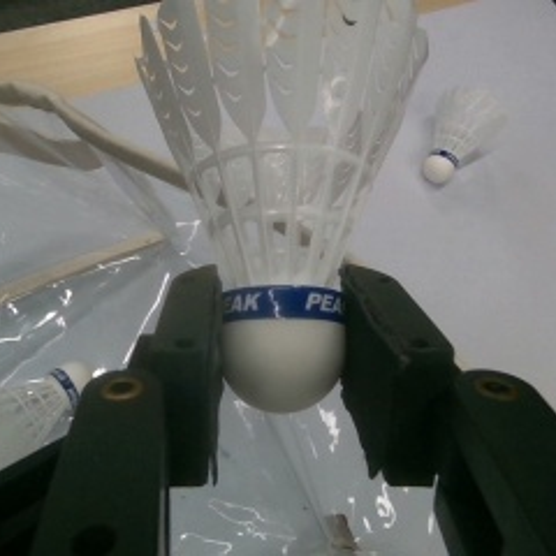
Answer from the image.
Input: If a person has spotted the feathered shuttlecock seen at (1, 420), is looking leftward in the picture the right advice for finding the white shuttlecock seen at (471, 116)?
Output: no
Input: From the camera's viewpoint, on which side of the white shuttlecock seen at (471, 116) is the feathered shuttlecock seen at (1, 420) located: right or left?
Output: left
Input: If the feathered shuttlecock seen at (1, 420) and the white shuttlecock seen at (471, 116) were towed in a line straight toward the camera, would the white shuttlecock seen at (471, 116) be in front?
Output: no
